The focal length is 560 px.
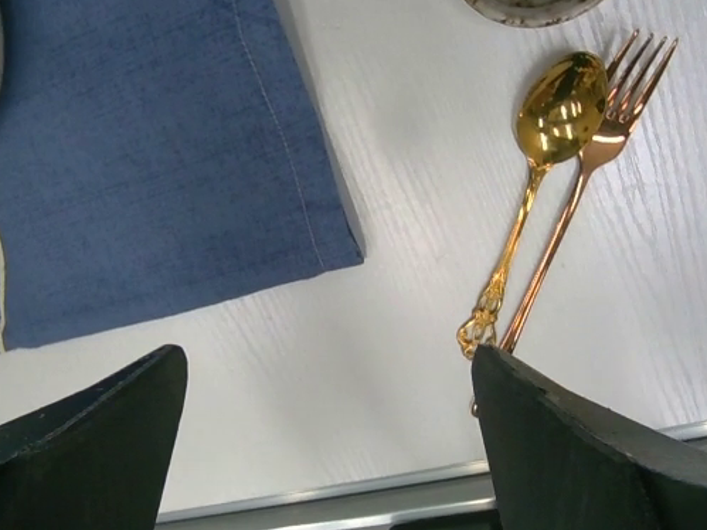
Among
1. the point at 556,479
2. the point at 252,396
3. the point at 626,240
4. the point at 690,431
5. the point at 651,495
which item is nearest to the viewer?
the point at 651,495

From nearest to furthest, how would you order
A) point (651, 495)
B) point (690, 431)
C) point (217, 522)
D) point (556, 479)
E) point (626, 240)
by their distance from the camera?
point (651, 495), point (556, 479), point (626, 240), point (690, 431), point (217, 522)

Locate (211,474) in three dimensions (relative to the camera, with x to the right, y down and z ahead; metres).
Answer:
(-0.102, 0.150, 0.391)

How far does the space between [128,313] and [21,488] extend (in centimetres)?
28.8

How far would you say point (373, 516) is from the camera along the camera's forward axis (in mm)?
372

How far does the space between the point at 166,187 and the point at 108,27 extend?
83 mm

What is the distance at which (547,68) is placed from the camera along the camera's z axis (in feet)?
0.801

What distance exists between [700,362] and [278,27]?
0.267 m

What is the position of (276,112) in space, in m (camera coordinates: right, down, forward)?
(-0.037, -0.074, 0.271)

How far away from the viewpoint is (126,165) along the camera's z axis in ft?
0.992

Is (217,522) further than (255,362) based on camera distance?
Yes

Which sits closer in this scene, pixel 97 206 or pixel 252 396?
pixel 97 206

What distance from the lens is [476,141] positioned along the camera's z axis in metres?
0.262

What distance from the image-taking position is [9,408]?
1.334 ft

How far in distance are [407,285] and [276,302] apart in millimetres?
77

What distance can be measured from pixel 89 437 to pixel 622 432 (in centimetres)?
8.5

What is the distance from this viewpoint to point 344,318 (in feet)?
1.036

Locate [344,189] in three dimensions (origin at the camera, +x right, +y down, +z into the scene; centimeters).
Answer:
(-0.4, -3.9, 28.4)

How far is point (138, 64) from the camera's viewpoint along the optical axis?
0.275m

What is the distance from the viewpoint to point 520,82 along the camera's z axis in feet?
0.815

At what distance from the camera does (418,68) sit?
254mm

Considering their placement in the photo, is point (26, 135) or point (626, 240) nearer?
point (626, 240)

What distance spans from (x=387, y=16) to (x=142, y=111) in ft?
0.438
